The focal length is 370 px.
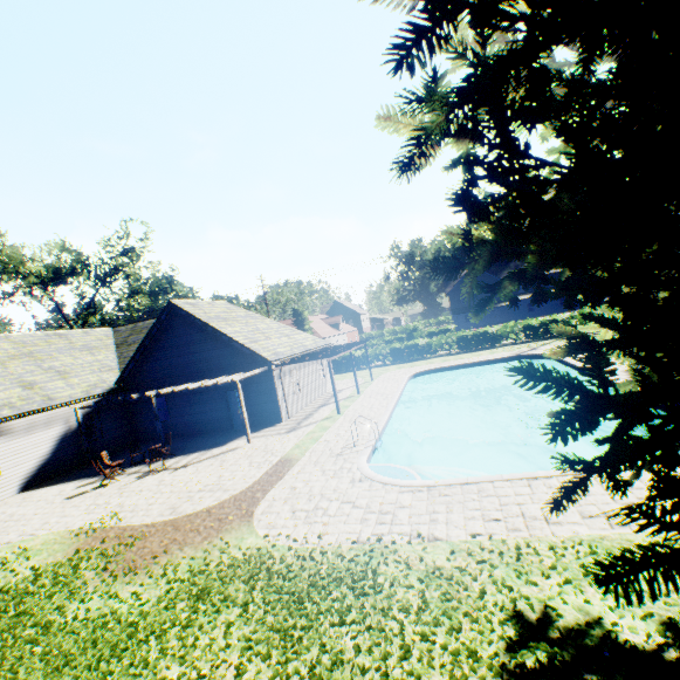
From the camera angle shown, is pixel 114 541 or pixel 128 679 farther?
pixel 114 541

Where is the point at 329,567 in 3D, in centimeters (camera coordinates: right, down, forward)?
(-19, 439, 723)

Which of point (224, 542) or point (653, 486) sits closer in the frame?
point (653, 486)

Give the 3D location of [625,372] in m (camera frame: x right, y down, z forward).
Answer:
(13.01, 1.51, 16.55)

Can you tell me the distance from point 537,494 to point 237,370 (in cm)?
1651

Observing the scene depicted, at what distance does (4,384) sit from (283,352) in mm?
13478

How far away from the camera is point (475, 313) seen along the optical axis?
5.13 m

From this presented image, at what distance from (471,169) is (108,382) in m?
25.0

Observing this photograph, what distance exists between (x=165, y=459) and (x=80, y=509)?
14.6 feet

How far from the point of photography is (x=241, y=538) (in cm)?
902

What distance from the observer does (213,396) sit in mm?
21646

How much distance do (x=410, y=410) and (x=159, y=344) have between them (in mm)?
16382

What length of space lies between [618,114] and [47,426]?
2368cm

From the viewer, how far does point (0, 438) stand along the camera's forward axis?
1691 cm

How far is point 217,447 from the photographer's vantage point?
1814 centimetres

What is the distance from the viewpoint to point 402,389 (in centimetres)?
2345

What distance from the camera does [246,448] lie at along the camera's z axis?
55.3 feet

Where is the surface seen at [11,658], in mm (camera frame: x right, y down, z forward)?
(-5541, 5388, 6543)

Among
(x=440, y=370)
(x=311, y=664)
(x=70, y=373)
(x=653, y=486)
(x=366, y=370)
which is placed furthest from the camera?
(x=366, y=370)

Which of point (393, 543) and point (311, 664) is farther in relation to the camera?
point (393, 543)

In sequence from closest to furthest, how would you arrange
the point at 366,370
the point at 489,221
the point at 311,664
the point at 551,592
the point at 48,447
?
1. the point at 489,221
2. the point at 311,664
3. the point at 551,592
4. the point at 48,447
5. the point at 366,370

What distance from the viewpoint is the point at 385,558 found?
279 inches

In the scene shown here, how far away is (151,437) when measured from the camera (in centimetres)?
2302
